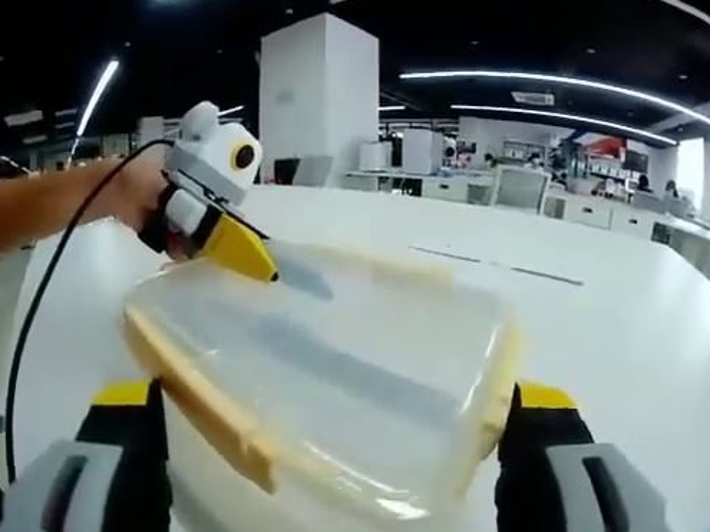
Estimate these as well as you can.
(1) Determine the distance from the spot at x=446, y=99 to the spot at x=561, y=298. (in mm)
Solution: roughly 6006 mm
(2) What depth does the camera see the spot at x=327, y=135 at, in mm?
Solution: Estimated at 2872 mm.
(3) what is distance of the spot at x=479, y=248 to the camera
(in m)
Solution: About 0.512 m.
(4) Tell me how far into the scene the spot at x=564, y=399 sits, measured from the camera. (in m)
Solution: Close to 0.080 m.
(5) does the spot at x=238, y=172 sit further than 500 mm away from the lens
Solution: nope
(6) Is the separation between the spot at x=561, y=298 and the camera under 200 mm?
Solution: nope
